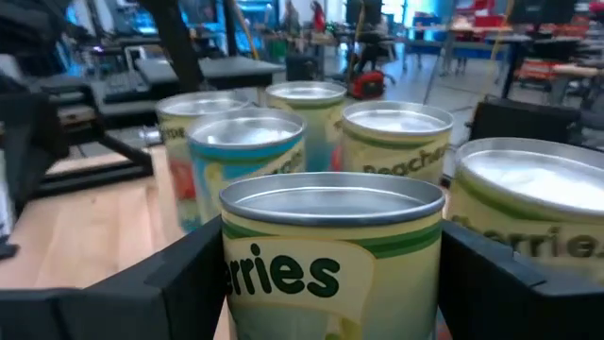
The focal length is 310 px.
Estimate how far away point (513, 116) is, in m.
2.096
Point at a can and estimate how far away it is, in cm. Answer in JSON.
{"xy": [332, 247], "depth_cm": 6.8}
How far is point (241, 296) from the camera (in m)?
0.080
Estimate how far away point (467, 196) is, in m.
0.118
